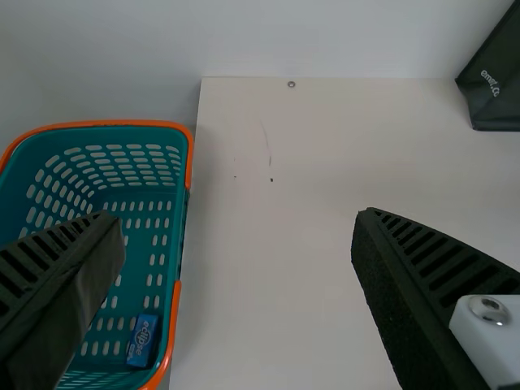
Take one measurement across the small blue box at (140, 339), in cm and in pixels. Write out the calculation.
True span ≈ 3.9 cm
Endpoints: (130, 337), (153, 343)
Span in pixels = √((153 - 130)² + (343 - 337)²) = 24 px
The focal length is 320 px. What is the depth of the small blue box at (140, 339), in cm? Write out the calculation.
Distance from the camera = focal length · true span / span in pixels = 320 · 3.9 / 24 = 52.0 cm
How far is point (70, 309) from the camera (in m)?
0.080
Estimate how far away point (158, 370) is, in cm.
32.2
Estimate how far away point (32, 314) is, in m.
0.069
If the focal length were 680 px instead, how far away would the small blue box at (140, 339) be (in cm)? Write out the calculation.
Distance from the camera = focal length · true span / span in pixels = 680 · 3.9 / 24 = 110.5 cm
